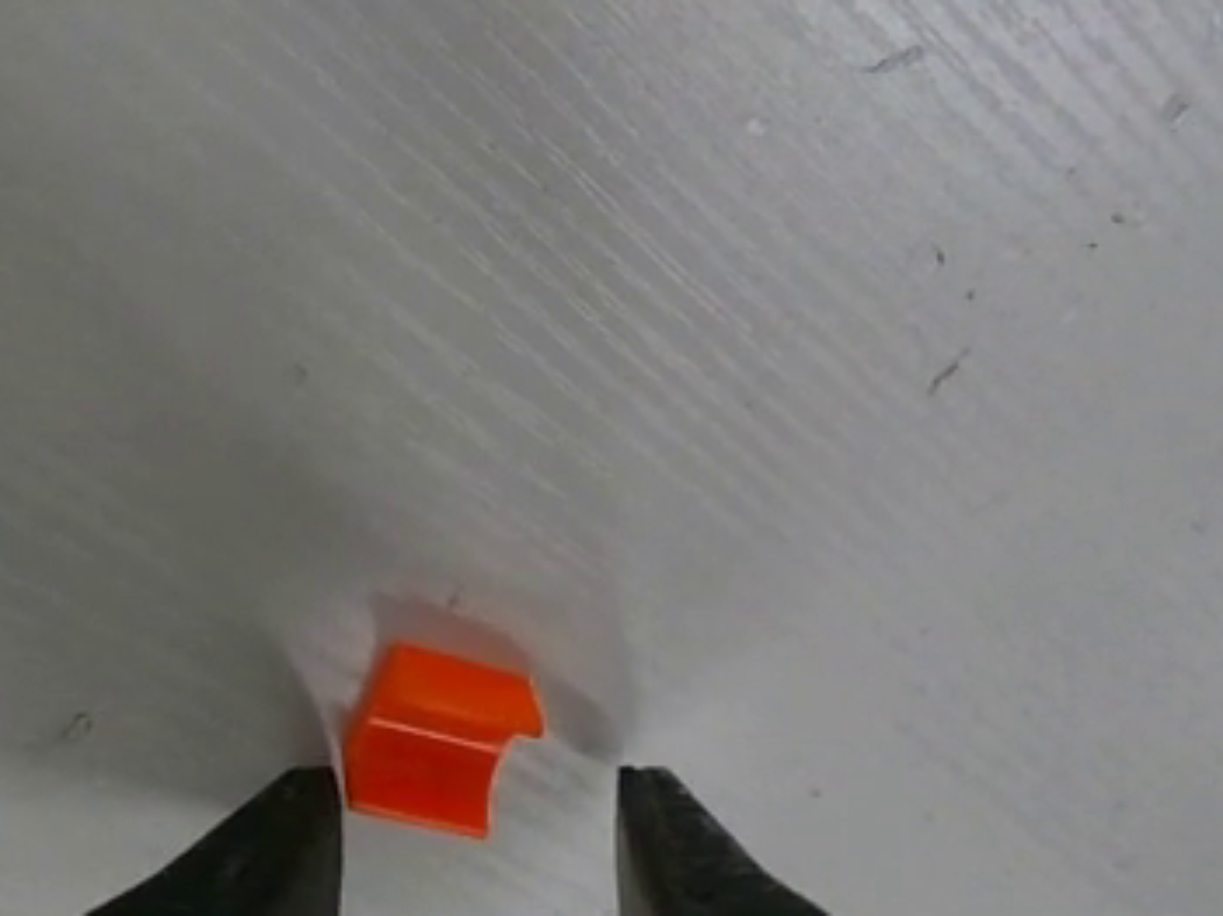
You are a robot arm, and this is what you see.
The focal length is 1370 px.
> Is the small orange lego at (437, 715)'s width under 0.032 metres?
yes
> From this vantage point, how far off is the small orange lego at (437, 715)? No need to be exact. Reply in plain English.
The camera is separated from the small orange lego at (437, 715) by 14 centimetres.
